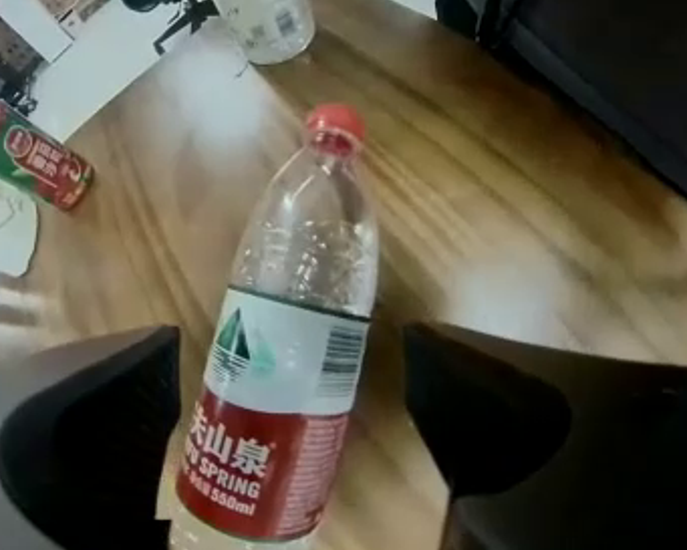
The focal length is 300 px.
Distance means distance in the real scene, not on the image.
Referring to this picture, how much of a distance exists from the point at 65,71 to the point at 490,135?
321.3 cm

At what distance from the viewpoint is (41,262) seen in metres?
0.220

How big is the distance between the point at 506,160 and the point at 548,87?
0.073 metres

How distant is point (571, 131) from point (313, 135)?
173 mm

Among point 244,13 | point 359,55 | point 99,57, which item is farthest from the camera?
point 99,57

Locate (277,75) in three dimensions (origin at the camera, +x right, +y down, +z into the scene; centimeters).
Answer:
(-5.1, -16.0, 20.5)

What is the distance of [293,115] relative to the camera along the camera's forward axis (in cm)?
19.9

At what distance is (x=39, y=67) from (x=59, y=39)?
51.1 cm

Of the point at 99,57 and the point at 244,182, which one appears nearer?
the point at 244,182

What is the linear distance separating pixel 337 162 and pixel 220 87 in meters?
0.159

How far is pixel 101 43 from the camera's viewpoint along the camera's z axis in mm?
1501

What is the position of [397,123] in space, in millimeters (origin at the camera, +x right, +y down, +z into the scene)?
(40, -98, 186)

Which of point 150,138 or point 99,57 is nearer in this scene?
point 150,138

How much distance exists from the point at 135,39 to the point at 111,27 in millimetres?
616

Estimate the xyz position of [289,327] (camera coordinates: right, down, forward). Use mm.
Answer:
(-19, 20, 114)

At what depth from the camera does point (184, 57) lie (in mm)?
226

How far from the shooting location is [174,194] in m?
0.206

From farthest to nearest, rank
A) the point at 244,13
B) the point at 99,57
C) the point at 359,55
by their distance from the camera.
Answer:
1. the point at 99,57
2. the point at 359,55
3. the point at 244,13

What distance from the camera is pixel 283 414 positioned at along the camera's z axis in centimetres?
11.3

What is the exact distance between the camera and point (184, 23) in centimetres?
115.7

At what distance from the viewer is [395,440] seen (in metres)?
0.168

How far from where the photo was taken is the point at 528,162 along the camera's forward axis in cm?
17.2

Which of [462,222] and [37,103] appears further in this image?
[37,103]
